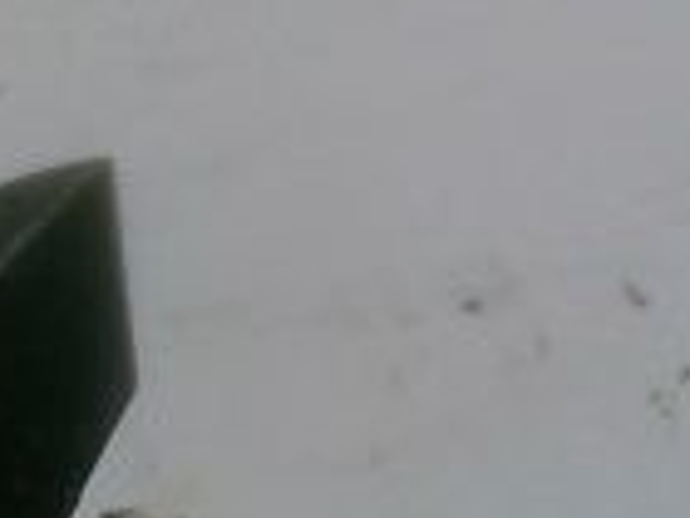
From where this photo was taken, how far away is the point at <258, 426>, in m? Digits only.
0.182
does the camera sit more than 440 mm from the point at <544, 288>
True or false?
False
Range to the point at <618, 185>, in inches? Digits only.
9.3
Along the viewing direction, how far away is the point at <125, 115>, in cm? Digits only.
27.0
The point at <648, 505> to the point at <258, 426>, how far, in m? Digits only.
0.064
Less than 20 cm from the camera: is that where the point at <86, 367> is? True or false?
True
